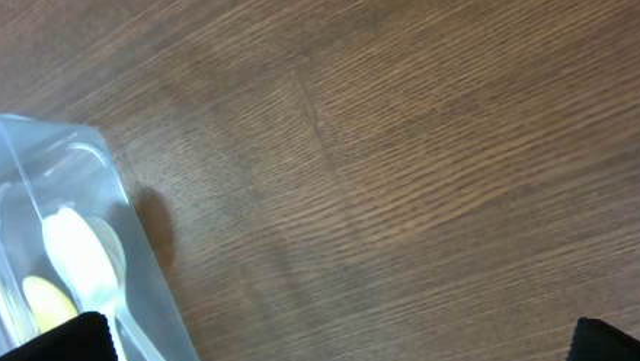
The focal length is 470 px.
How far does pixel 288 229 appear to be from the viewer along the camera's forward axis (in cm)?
25.1

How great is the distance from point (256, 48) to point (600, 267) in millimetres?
197

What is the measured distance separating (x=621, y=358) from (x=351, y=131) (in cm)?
17.2

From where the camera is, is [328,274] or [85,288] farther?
[85,288]

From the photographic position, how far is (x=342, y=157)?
239 mm

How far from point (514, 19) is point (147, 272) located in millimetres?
234

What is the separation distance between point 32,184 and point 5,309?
7.8 cm

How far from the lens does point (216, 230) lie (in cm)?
26.4

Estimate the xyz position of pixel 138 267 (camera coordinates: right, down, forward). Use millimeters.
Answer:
(-102, 49, 272)

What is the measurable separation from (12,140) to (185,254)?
0.117m

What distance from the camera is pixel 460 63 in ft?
0.713

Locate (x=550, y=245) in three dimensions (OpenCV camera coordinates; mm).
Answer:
(106, 30, 212)

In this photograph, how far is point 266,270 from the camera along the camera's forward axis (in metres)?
0.257

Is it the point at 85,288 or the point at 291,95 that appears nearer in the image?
the point at 291,95

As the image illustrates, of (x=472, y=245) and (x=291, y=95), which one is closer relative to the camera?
(x=472, y=245)

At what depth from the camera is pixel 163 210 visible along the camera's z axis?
10.77 inches

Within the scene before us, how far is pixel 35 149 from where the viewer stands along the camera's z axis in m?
0.288

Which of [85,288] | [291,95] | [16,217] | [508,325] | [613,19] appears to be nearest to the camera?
[613,19]

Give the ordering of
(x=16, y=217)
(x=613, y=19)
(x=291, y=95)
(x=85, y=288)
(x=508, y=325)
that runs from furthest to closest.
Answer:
(x=16, y=217)
(x=85, y=288)
(x=291, y=95)
(x=508, y=325)
(x=613, y=19)

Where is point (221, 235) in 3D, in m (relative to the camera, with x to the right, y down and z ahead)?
(-0.054, 0.030, 0.263)

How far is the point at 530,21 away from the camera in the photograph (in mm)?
206

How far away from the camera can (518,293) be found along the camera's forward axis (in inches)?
8.59

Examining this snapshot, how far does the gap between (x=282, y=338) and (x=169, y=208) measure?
9.6cm
